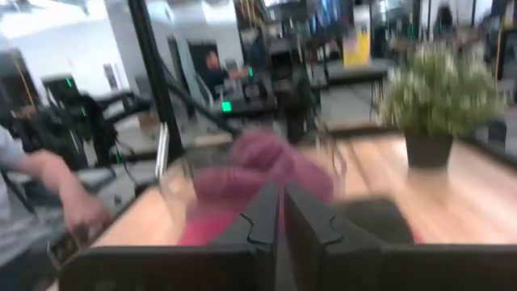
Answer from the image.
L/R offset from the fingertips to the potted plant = Right by 10.9 inches.
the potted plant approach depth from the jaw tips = 12.1 inches.
